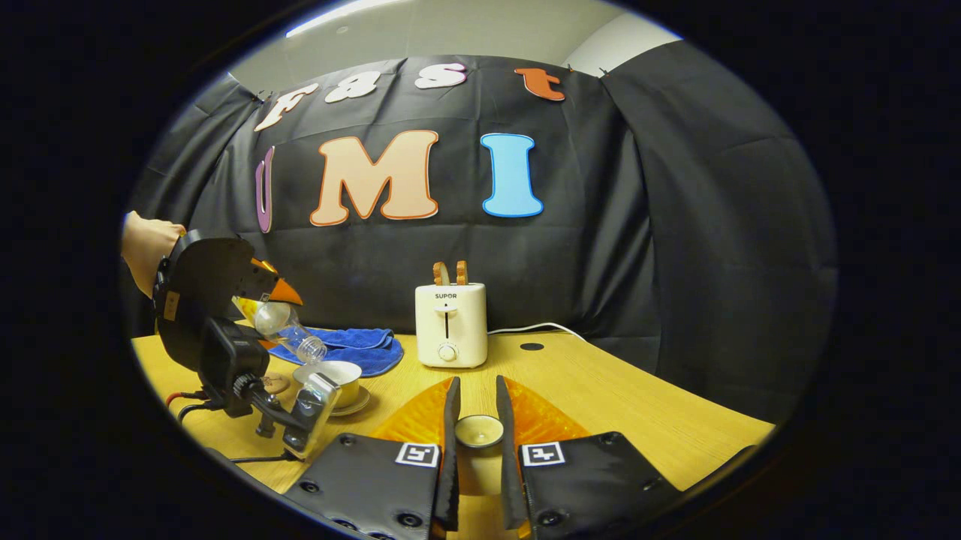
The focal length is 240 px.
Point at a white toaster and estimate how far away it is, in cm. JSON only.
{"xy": [448, 304], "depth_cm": 42.0}
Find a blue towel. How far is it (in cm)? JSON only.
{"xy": [369, 347], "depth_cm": 47.2}
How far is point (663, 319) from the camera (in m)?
0.533
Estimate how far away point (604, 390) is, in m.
0.286
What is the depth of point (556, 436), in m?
0.071
